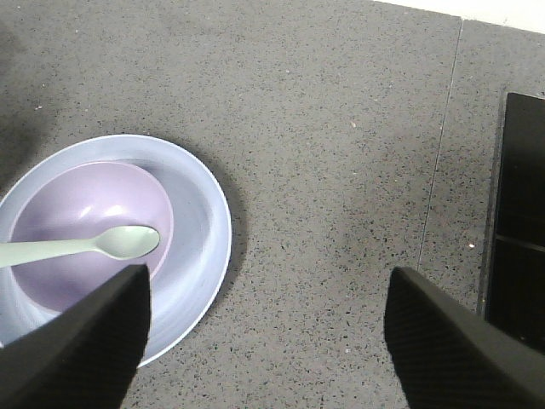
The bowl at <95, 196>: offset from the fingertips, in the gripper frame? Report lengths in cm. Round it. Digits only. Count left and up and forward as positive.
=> (+17, -8, +29)
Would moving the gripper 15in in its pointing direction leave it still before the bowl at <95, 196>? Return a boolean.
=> False
